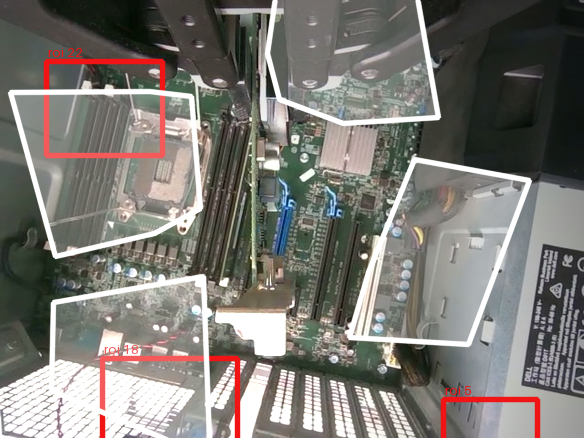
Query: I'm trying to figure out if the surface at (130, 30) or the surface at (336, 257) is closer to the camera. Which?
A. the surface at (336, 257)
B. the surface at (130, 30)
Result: B
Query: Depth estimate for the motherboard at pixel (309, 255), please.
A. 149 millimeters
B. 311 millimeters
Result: B
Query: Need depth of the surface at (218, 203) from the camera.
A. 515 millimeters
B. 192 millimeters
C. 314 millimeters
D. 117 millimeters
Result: C
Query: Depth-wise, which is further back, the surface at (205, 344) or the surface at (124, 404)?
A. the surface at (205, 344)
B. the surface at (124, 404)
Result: A
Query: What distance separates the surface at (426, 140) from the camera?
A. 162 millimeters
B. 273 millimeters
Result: B
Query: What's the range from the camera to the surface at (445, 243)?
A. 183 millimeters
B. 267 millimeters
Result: B
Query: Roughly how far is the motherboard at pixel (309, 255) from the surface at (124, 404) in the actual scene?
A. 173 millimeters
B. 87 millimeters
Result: A
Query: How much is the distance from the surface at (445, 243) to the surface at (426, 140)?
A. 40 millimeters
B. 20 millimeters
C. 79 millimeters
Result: C
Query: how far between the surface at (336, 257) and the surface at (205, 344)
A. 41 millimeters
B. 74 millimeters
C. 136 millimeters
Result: C
